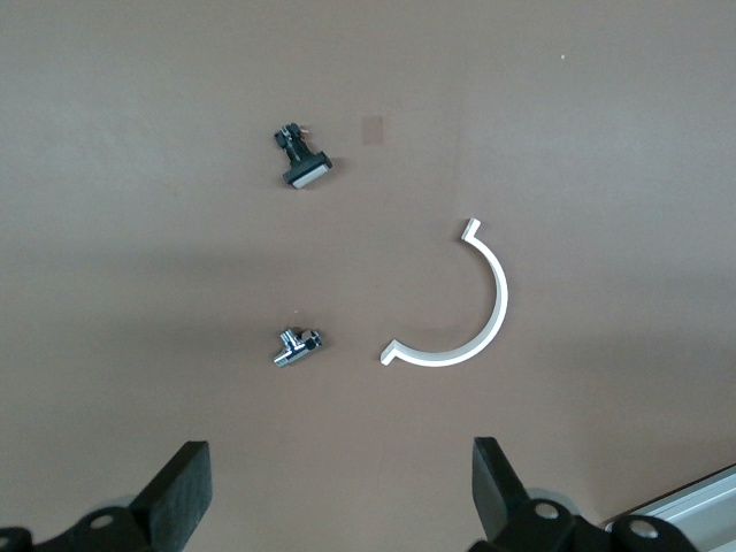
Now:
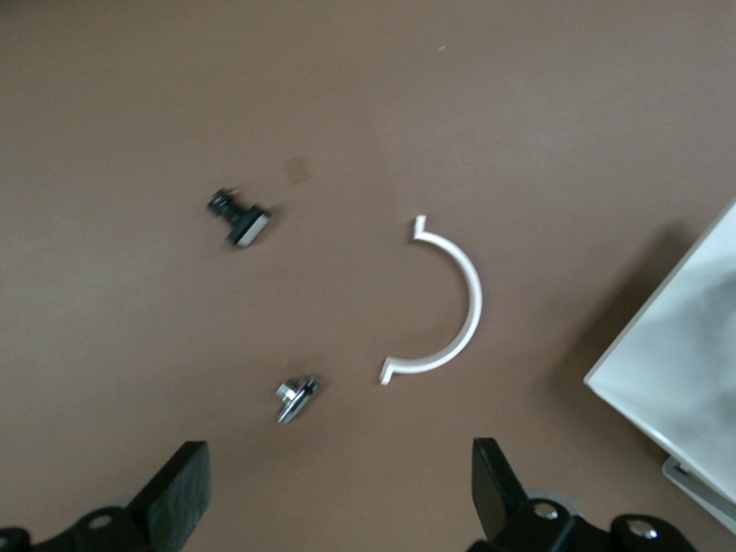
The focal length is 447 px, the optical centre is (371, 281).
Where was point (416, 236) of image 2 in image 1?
[464, 237]
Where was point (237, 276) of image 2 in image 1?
[279, 214]
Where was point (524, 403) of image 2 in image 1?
[505, 425]
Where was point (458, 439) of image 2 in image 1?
[431, 436]
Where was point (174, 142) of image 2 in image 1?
[261, 58]
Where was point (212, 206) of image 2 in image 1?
[278, 137]
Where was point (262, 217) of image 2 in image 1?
[324, 167]
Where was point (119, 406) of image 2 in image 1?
[129, 296]
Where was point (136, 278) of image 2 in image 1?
[182, 182]
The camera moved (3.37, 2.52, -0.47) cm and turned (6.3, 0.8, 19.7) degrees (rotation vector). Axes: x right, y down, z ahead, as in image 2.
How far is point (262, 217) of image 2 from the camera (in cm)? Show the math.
In image 1: (324, 167)
Lens distortion: small
With the camera's turn undone = (324, 167) rotated by (-6.3, -0.8, -19.7) degrees = (292, 240)
Disparity in x = 292 − 262 = 30 px
Pixels from centre = 292 − 371 = -79 px
Depth = (focal length × move right − pixels from centre × move ahead) ÷ disparity = (447 × 3.37 − (-79) × (-0.47)) ÷ 30 = (1506.39 − 37.13) ÷ 30 = 1469.26 ÷ 30 = 49.0 cm
